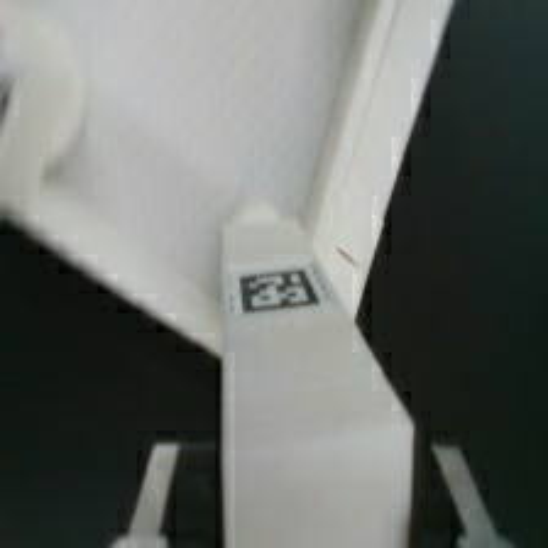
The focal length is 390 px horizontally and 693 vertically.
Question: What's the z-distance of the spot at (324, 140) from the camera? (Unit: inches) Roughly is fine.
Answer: 8 inches

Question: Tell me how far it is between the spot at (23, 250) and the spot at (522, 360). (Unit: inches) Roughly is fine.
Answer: 11 inches

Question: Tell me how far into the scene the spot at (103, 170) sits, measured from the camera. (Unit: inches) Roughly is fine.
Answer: 7 inches

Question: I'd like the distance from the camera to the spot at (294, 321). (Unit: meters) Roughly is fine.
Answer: 0.09 meters

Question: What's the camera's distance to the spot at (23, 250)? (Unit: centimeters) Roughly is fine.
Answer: 18 centimeters

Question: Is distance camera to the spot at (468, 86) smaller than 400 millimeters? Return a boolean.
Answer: True

